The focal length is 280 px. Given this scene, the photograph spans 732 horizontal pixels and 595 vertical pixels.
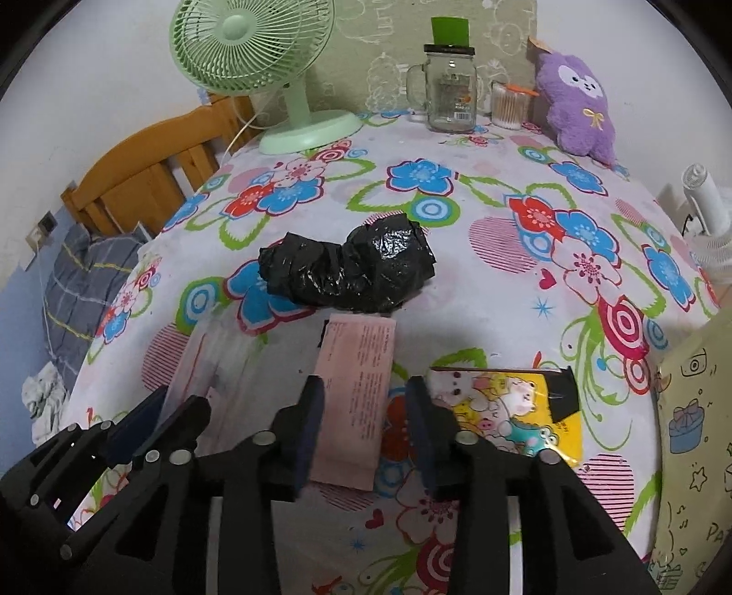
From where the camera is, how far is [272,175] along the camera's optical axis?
0.308 m

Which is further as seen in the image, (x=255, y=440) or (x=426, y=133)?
(x=426, y=133)

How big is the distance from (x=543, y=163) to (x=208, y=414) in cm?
41.9

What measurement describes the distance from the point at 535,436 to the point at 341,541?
0.099 meters

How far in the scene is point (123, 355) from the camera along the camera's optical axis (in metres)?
0.176

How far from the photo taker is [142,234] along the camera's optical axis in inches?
25.66

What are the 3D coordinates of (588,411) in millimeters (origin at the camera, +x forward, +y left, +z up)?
(112, -124, -54)

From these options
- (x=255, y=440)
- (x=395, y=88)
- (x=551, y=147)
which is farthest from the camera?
(x=395, y=88)

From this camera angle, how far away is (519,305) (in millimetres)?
157

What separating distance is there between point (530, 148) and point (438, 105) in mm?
142

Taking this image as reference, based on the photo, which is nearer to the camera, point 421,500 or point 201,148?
point 421,500

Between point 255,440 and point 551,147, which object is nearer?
point 255,440

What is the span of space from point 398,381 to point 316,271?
0.075 metres

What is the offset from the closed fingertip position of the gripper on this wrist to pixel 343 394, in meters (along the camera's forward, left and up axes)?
(0.006, 0.011, -0.003)

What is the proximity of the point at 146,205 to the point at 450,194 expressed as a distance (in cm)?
84.4

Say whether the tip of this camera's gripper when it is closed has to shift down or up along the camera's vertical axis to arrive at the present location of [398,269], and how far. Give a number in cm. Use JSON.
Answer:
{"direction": "up", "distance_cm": 6.0}

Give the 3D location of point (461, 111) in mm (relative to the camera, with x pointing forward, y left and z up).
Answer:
(300, -135, 280)

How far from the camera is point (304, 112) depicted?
350 millimetres

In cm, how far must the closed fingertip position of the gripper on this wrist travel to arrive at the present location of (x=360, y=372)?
1.4

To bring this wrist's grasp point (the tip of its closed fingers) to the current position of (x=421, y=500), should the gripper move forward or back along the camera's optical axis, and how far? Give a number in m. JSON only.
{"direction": "back", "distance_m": 0.024}

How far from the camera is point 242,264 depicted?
0.213m

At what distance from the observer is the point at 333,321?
0.532 ft

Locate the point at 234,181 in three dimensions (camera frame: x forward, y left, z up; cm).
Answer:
(32.2, 17.4, 17.9)

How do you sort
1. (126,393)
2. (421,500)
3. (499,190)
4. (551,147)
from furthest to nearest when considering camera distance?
(551,147) > (499,190) > (126,393) > (421,500)

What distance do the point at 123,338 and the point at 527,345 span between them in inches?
12.45

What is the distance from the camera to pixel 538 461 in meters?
0.063

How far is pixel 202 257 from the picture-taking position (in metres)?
0.229
